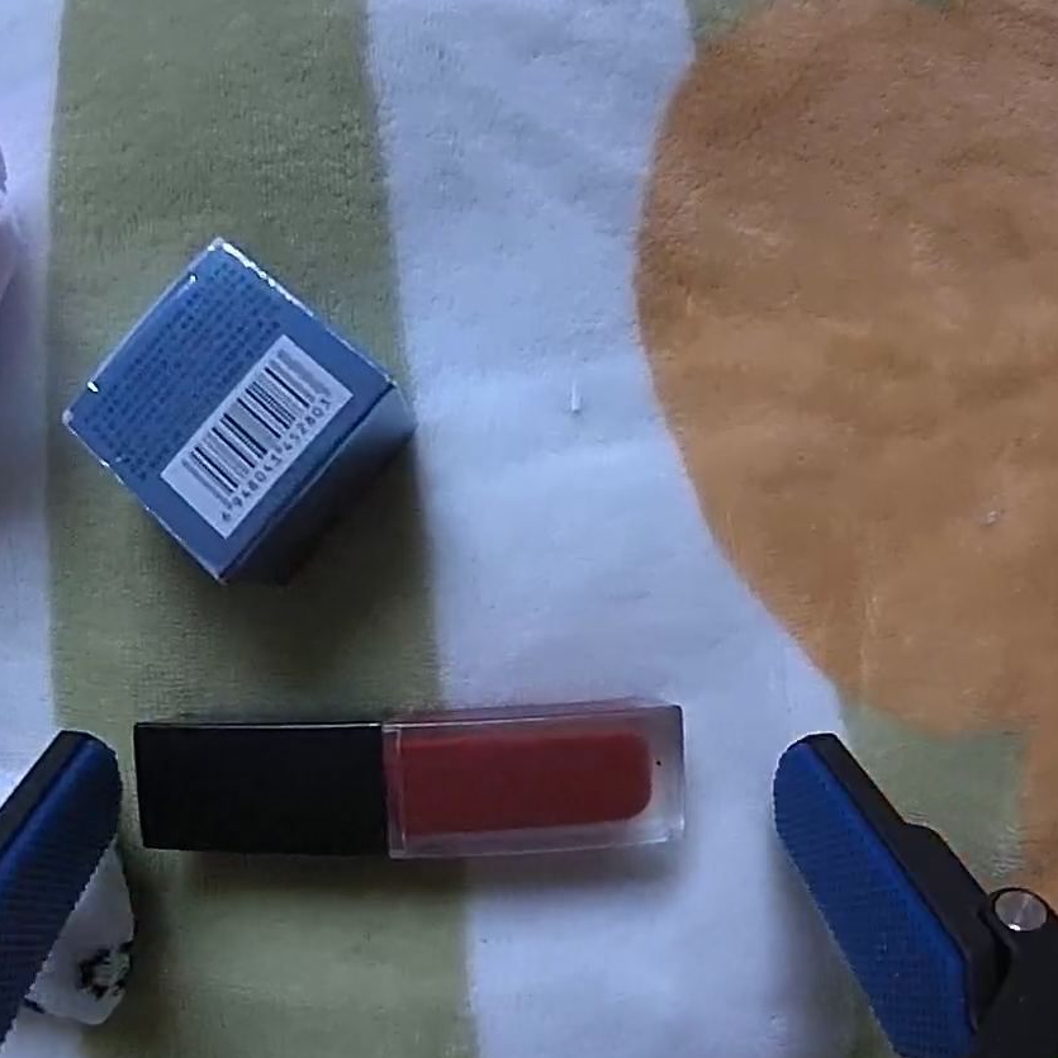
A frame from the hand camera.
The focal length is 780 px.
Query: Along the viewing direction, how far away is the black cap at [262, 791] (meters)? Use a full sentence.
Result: From the lens, the black cap at [262, 791] is about 0.11 meters away.
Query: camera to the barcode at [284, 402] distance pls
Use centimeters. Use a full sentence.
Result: The estimated depth of the barcode at [284, 402] from the camera is 10 centimeters.
